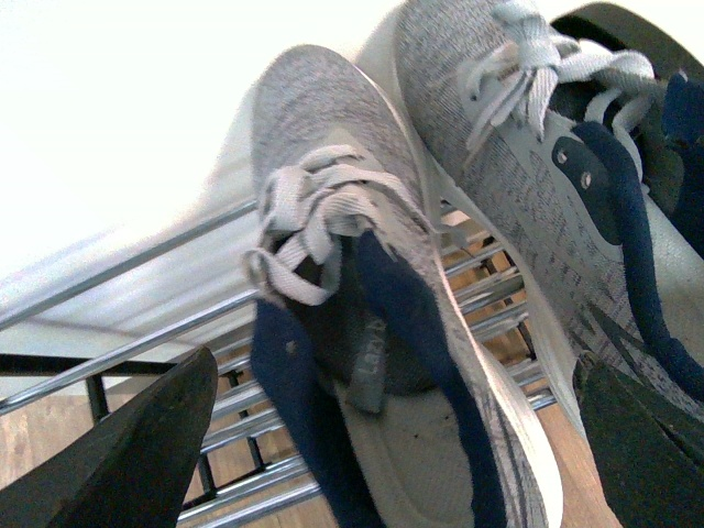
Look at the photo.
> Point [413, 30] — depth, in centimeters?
22.6 centimeters
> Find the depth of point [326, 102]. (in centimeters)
20.5 centimeters
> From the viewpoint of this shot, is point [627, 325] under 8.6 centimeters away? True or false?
false
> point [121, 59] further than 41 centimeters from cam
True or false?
false
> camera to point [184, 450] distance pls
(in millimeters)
86 millimeters
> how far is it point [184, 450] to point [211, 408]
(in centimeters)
1.4 centimeters
